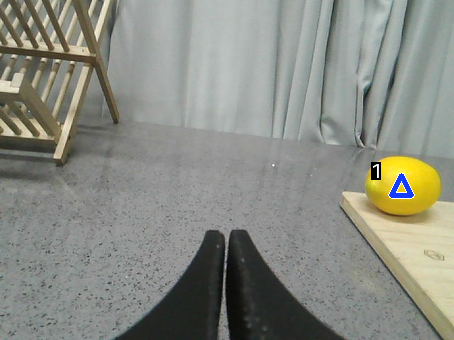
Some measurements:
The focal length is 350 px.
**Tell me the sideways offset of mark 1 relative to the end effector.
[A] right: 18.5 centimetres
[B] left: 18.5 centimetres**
A

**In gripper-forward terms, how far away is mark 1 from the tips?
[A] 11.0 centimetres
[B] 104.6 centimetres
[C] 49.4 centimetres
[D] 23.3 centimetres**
D

